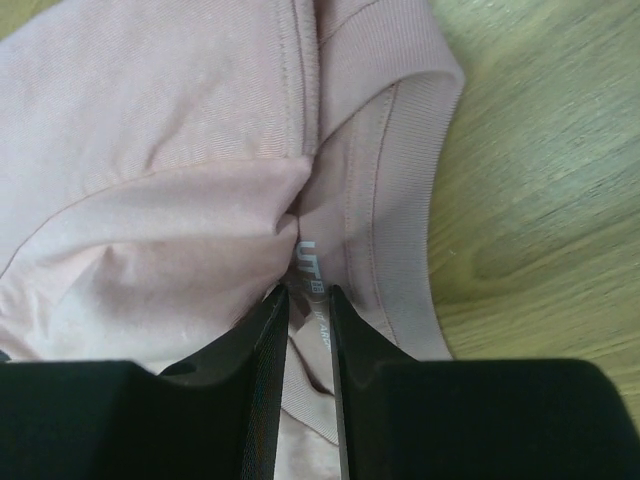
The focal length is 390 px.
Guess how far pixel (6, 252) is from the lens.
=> 19.5cm.
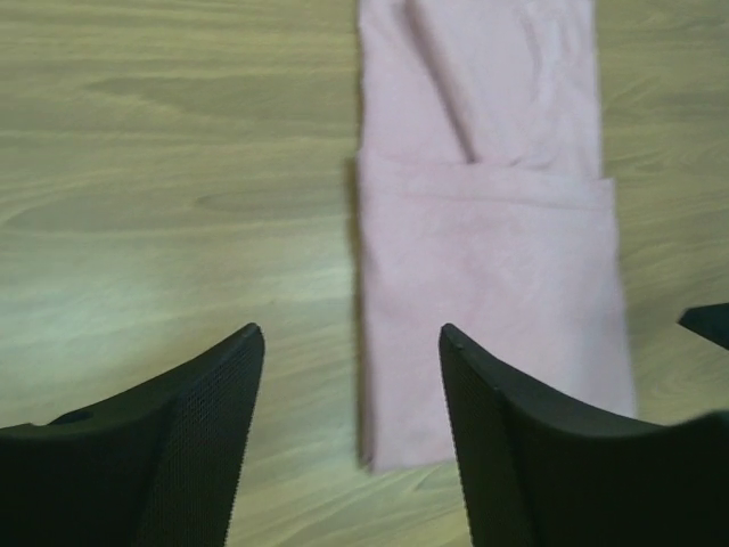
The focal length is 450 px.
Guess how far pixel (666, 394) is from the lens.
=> 41.6cm.
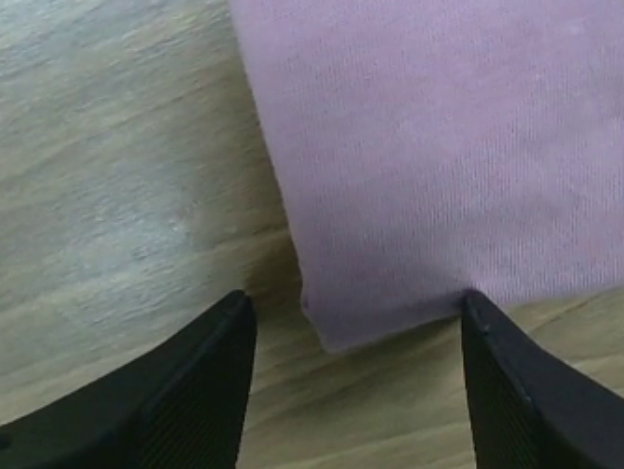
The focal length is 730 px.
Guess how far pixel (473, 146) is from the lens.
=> 13.6cm.
